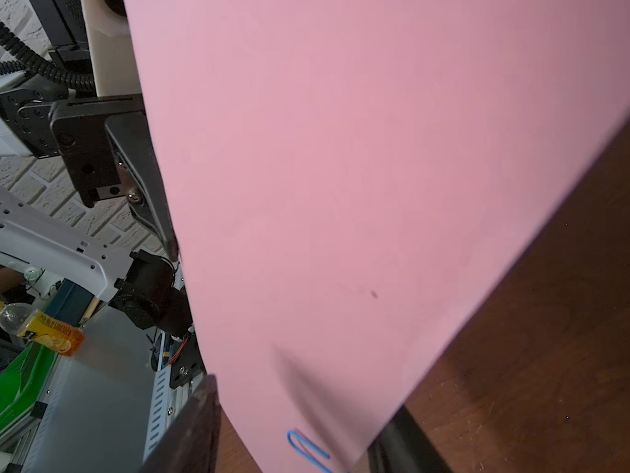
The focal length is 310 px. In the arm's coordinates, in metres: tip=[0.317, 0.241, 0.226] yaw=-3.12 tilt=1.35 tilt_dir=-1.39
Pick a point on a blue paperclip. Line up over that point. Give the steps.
Blue paperclip: pixel (322, 461)
Where the gripper would land: (301, 395)
Error right in the image ≈ -0.008 m, after correcting for the viewing angle (in raw pixels, the point is right of the landing spot)
Error up in the image ≈ -0.011 m
Image right, in the arm's axes = (cos(yaw), sin(yaw)) = (cos(-3.12), sin(-3.12)) = (-1.000, -0.022)
Image up, in the arm's axes = (-sin(yaw), cos(yaw)) = (0.022, -1.000)
Move = error right · image right + error up · image up = -0.008 · (-1.000, -0.022) + (-0.011) · (0.022, -1.000) = (0.008, 0.011) m
Target = tip + move = (0.317, 0.241) + (0.008, 0.011) = (0.325, 0.252) m
Length of the move = √(0.008² + 0.011²) = 0.014 m
Lined up to begin with (within 0.02 m)? 0.014 < 0.02, so yes
